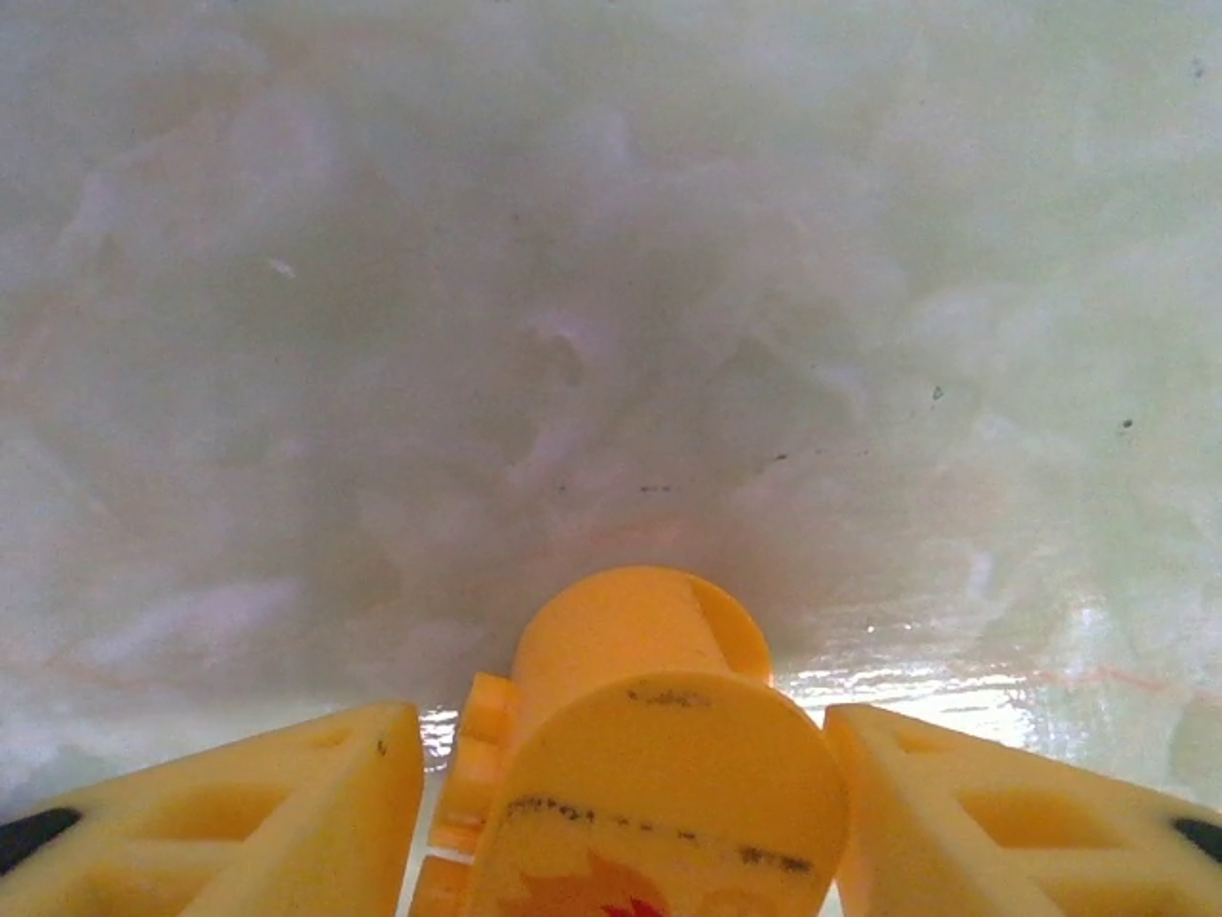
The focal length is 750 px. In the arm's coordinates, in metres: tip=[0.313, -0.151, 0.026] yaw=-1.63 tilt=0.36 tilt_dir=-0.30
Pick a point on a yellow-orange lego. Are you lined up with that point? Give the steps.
Yellow-orange lego: at (640, 650)
Spot straight below the gripper: (619, 692)
Error right in the picture ≈ 0.000 m
Error up in the picture ≈ 0.012 m
Picture right, in the arm's axes = (cos(yaw), sin(yaw)) = (cos(-1.63), sin(-1.63)) = (-0.059, -0.998)
Picture up, in the arm's axes = (-sin(yaw), cos(yaw)) = (0.998, -0.059)
Move = error right × picture right + error up × picture up = 0.000 × (-0.059, -0.998) + 0.012 × (0.998, -0.059) = (0.012, -0.001) m
New position = tip + move = (0.313, -0.151) + (0.012, -0.001) = (0.325, -0.152) m
Distance to move = √(0.012² + (-0.001)²) = 0.012 m
Lined up (within 0.02 m)? 0.012 < 0.02, so yes
